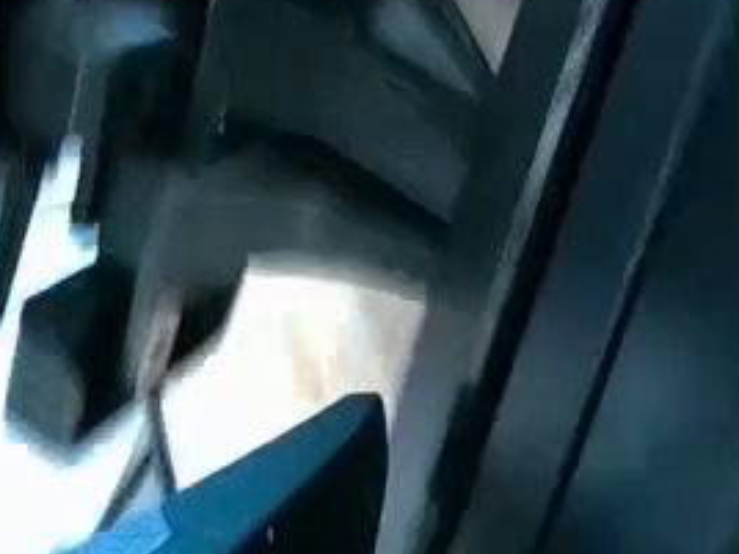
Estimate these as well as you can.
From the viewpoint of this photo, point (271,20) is 5 inches away.
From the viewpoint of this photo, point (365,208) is 6 inches away.
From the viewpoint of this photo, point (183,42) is 6 inches away.
